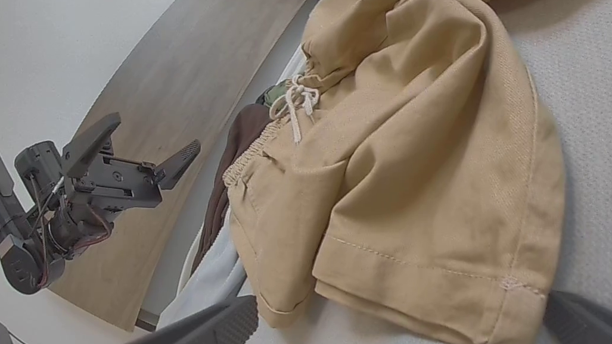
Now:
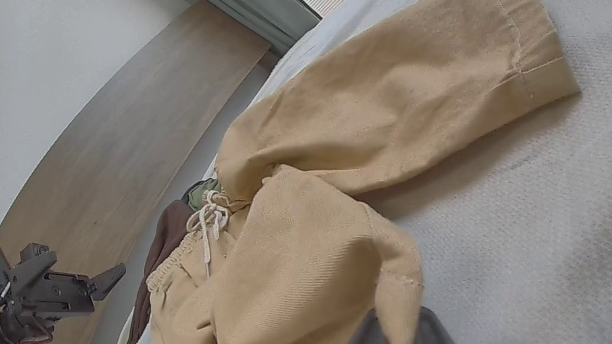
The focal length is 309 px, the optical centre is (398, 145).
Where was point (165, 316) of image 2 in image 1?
[247, 209]
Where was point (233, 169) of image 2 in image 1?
[333, 29]
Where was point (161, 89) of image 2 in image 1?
[221, 15]
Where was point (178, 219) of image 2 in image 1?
[253, 121]
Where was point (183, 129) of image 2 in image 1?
[246, 52]
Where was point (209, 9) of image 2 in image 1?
out of view
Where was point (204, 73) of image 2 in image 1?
out of view
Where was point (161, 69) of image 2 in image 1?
out of view
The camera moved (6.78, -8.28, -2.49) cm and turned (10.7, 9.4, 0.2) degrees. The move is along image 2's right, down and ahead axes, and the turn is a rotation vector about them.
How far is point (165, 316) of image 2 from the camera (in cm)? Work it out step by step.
Same point in image 1: (247, 209)
Lens distortion: too large to triangulate
Estimated depth ≈ 28.2 cm
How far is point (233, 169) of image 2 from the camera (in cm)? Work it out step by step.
Same point in image 1: (333, 29)
Lens distortion: too large to triangulate
Estimated depth ≈ 29.8 cm
